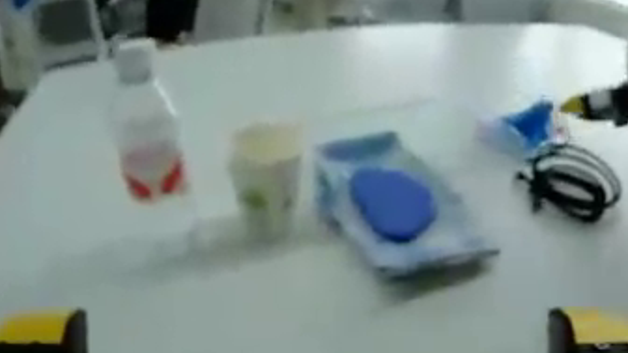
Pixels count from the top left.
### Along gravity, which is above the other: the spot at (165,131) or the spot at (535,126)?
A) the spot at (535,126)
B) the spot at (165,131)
B

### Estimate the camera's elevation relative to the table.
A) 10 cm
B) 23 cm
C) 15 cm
B

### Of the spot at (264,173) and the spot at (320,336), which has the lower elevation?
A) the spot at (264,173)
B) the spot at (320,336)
B

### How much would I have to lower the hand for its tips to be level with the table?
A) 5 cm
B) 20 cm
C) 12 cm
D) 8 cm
C

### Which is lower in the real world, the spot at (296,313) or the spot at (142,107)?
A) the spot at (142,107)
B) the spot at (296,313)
B

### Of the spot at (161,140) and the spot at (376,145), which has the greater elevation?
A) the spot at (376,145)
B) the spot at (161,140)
B

